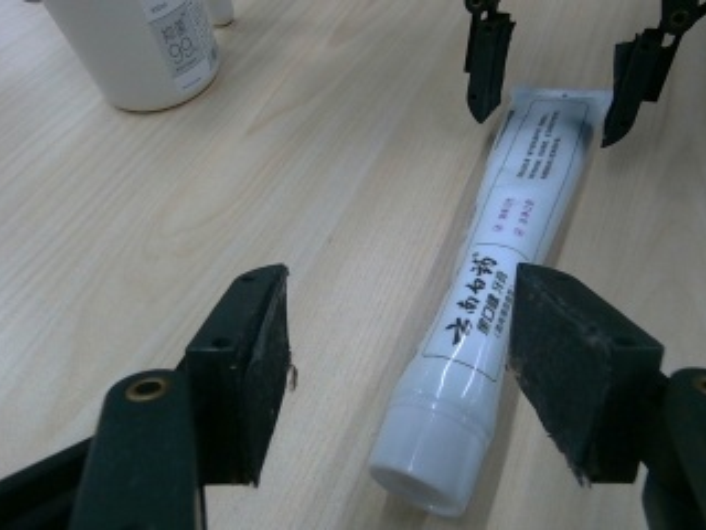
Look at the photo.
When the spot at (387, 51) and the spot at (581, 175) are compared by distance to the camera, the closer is the spot at (581, 175).
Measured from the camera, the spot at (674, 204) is 19 cm away.
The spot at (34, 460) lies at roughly 16 cm from the camera.
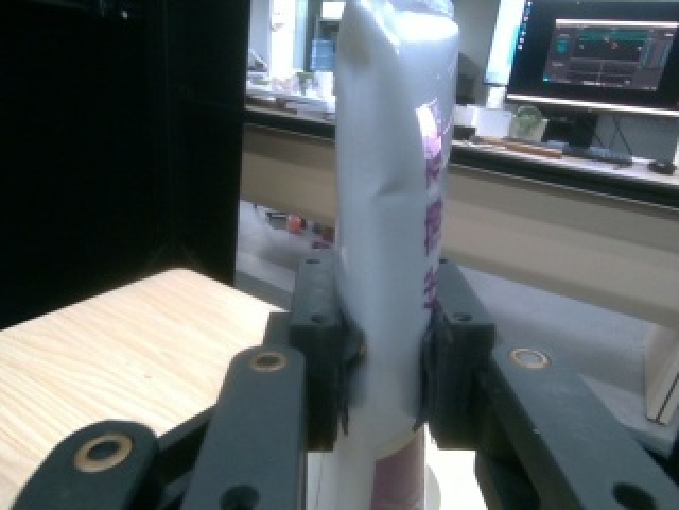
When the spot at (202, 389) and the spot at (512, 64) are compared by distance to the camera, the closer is the spot at (202, 389).
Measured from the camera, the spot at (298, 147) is 181 cm away.
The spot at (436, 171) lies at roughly 7 cm from the camera.
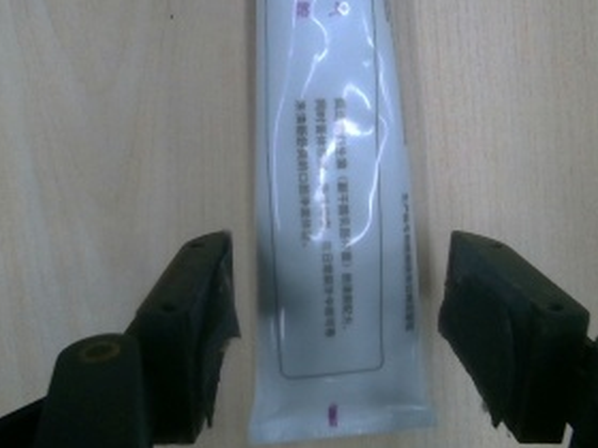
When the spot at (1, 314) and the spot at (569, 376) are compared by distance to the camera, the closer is the spot at (569, 376).
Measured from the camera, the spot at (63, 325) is 13 cm away.
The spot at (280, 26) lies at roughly 9 cm from the camera.
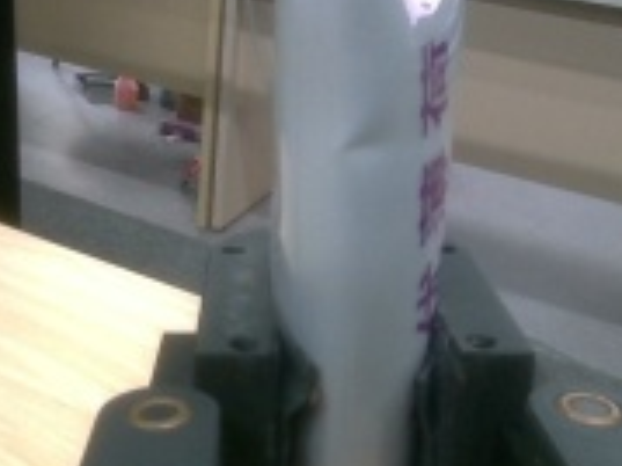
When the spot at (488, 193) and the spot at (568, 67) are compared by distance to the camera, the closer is the spot at (568, 67).
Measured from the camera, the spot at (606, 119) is 138 cm away.
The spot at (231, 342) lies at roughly 8 cm from the camera.
